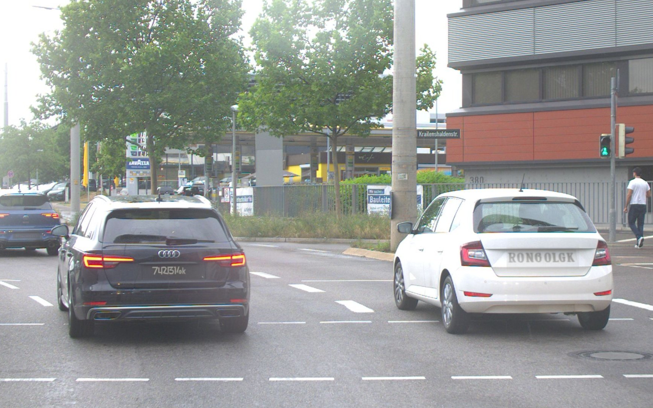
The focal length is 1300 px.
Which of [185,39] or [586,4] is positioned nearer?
[185,39]

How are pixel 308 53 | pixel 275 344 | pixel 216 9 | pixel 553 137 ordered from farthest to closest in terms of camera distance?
pixel 553 137 > pixel 216 9 > pixel 308 53 > pixel 275 344

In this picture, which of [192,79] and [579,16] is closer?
[192,79]

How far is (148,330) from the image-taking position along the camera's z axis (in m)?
11.7

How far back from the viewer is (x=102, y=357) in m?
11.7

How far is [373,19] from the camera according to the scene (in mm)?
36440

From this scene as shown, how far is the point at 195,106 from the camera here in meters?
49.3

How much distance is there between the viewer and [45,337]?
13.0 m

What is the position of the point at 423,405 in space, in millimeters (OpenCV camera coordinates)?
(678, 1396, 9014)

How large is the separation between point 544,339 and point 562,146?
36.8 m

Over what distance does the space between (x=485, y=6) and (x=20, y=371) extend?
42820 mm

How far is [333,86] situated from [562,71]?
16.3 metres

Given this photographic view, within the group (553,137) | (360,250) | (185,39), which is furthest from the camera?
(553,137)

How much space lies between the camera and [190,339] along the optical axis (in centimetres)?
1275

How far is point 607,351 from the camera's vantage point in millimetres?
12270

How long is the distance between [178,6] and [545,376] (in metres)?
36.7

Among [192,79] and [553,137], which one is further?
[553,137]

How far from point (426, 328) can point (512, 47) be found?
37845 millimetres

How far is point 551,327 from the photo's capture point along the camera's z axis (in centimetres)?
1221

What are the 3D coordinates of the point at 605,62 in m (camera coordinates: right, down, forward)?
(10.31, -5.20, 47.88)

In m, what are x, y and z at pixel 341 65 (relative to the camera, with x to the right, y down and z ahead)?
(0.41, -3.76, 35.40)

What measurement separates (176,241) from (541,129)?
3874cm

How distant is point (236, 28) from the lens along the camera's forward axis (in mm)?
44383
